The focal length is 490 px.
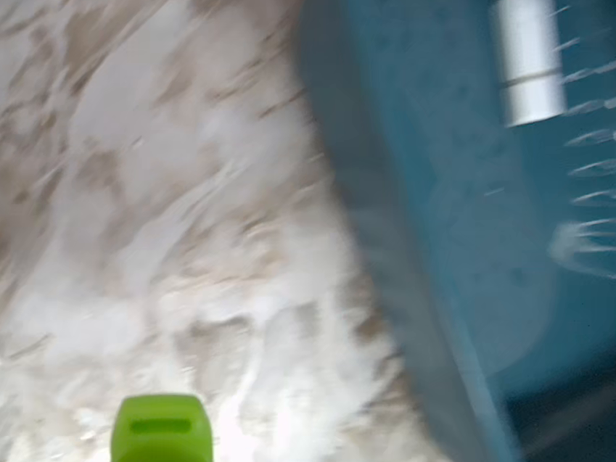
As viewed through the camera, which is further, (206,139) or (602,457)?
(602,457)

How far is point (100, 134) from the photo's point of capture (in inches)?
6.90

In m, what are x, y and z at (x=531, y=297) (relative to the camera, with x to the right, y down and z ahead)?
(0.094, 0.028, 0.258)

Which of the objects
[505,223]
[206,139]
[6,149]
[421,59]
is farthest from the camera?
[505,223]

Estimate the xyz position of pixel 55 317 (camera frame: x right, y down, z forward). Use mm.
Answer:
(-97, 32, 171)

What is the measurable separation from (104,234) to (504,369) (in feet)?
0.614

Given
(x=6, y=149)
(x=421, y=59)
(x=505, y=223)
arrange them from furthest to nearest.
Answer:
(x=505, y=223) → (x=421, y=59) → (x=6, y=149)

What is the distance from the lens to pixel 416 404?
0.781 feet

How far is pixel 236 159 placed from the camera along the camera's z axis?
0.199 metres

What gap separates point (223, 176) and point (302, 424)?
0.105 m

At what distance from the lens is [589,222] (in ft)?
0.882

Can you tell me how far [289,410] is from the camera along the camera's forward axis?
21.4 centimetres

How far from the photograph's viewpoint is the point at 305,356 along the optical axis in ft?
0.709

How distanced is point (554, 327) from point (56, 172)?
231 mm

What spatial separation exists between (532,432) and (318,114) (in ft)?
0.555

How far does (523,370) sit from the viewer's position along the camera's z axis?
0.258 metres

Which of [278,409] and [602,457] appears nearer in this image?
[278,409]

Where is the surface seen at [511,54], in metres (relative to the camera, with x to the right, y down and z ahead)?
(0.080, -0.070, 0.240)

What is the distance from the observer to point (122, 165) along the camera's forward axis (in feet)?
0.589

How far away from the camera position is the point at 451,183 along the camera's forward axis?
0.779 ft

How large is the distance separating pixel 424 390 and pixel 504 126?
0.370ft

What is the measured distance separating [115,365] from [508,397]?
0.583ft
